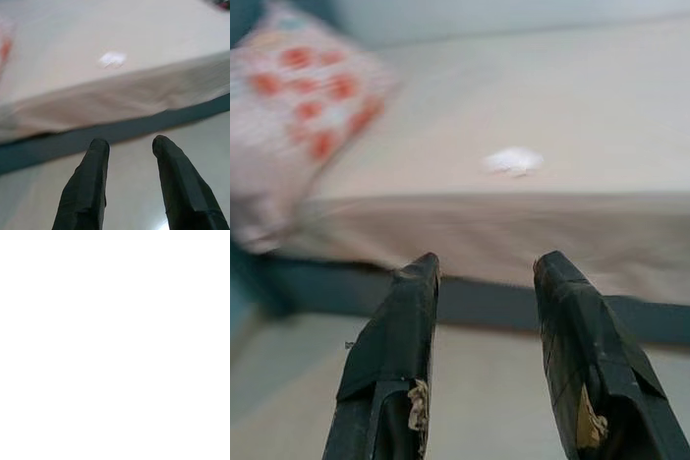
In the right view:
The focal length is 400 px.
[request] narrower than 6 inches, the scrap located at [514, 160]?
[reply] Yes.
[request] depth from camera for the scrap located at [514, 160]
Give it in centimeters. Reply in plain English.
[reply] Measured from the camera, the scrap located at [514, 160] is 76.9 centimeters away.
